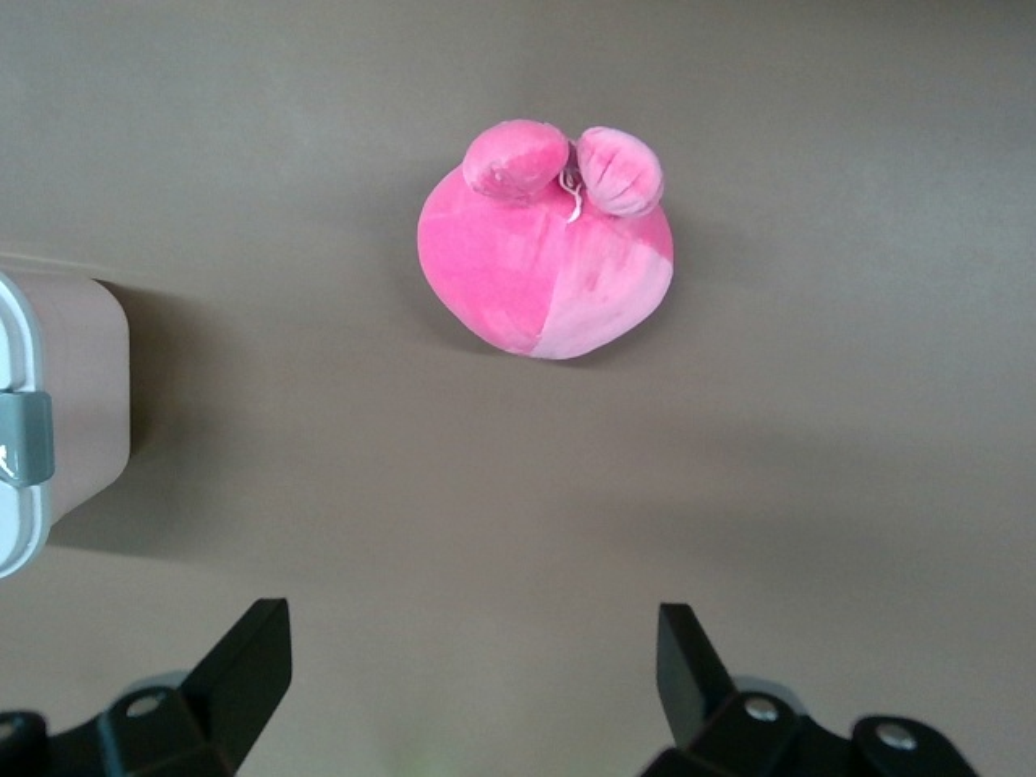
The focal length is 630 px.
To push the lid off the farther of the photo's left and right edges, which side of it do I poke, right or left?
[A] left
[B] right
A
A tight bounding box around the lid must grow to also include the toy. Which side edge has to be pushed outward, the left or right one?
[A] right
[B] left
A
